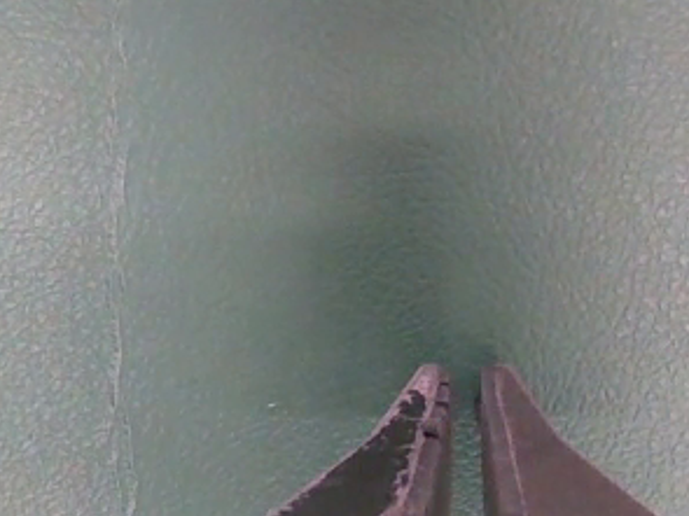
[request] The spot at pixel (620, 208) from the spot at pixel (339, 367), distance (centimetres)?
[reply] 5.3
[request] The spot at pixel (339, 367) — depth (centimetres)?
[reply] 15.2
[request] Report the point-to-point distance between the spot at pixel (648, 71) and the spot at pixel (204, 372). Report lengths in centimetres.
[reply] 8.7
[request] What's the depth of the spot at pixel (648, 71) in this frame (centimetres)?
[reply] 13.8
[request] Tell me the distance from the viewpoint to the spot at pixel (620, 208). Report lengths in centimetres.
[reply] 14.1
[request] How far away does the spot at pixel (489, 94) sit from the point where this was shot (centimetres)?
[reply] 14.3
